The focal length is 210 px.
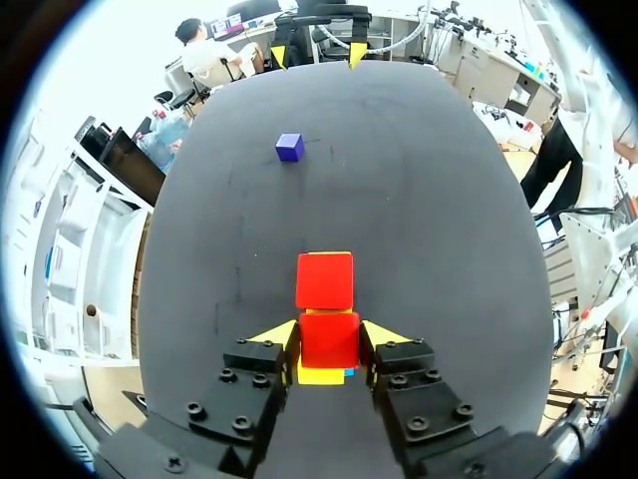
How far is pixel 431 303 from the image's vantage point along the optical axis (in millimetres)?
211

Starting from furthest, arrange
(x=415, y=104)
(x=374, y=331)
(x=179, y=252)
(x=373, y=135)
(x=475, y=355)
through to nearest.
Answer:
(x=415, y=104) > (x=373, y=135) > (x=179, y=252) > (x=475, y=355) > (x=374, y=331)

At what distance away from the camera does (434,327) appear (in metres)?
0.201

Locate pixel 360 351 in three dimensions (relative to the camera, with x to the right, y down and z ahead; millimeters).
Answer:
(17, 56, 99)

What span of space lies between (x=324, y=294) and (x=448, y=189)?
256 mm

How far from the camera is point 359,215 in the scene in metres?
0.256

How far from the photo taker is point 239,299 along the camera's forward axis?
0.232 metres

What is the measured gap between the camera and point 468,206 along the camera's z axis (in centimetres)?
24.8

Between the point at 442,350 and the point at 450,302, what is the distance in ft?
0.186

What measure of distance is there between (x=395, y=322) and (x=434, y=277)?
0.227 ft

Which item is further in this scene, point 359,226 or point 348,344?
point 359,226

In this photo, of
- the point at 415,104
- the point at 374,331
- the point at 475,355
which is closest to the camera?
the point at 374,331

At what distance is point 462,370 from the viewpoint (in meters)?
0.177

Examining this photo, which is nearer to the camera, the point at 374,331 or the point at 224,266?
the point at 374,331

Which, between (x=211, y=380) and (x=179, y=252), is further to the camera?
(x=179, y=252)

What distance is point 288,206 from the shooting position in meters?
0.269

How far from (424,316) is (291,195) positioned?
225mm

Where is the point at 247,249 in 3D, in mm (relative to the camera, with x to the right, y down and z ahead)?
(-103, 7, 253)

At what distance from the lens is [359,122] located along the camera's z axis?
12.52 inches

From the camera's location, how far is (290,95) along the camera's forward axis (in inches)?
14.62

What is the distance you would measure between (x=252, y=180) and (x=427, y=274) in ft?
0.893

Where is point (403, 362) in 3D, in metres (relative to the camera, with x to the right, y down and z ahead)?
(0.029, 0.046, 0.069)

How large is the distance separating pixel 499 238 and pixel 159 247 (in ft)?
1.746
